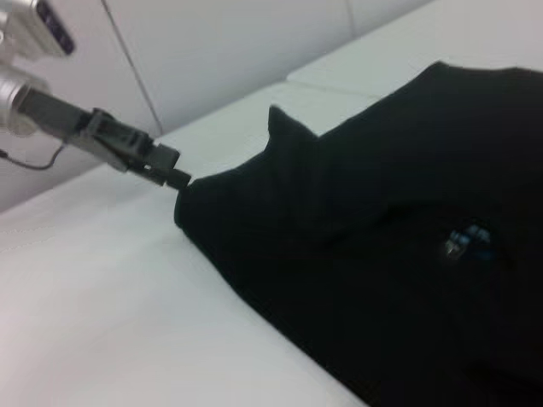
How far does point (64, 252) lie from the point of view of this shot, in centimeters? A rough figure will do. about 54 cm
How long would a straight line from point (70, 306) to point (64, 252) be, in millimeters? about 110 mm
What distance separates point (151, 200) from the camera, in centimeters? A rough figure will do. about 59 cm
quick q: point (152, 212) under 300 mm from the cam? no
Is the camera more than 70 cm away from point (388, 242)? no
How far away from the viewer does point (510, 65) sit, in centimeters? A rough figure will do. about 61 cm
